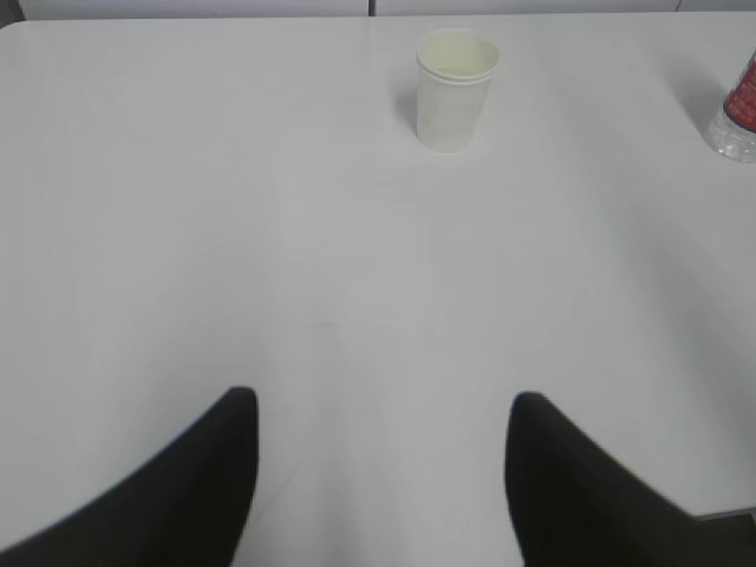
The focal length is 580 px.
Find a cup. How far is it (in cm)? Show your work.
Pixel: (457, 59)
Opposite edges: (458, 30), (458, 150)
Span in pixels = 150 - 30 = 120 px
Physical span ≈ 10.2 cm
Distance = focal length · physical span / span in pixels = 580 · 10.2 / 120 = 49.3 cm
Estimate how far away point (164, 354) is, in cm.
38.4
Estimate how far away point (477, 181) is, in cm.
50.6
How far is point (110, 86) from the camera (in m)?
0.564
